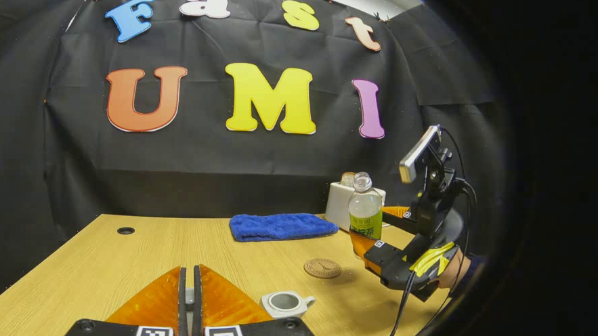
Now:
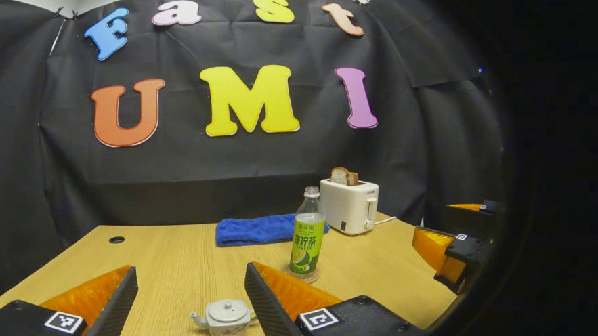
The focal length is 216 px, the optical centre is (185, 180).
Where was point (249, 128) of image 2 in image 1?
[269, 126]
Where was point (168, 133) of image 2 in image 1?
[187, 123]
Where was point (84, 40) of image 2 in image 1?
[105, 21]
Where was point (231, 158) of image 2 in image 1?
[248, 154]
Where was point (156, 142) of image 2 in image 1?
[173, 131]
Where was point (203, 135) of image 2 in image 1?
[223, 128]
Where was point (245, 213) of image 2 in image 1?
[256, 209]
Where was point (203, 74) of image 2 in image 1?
[229, 68]
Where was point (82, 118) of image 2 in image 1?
[94, 98]
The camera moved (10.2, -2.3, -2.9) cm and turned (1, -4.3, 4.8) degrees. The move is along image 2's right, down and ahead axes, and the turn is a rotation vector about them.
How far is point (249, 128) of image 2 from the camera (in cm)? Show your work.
Match in image 1: (269, 126)
Lens distortion: too large to triangulate
Depth ~ 70.4 cm
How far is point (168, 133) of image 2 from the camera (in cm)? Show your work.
Match in image 1: (187, 123)
Lens distortion: too large to triangulate
Depth ~ 74.7 cm
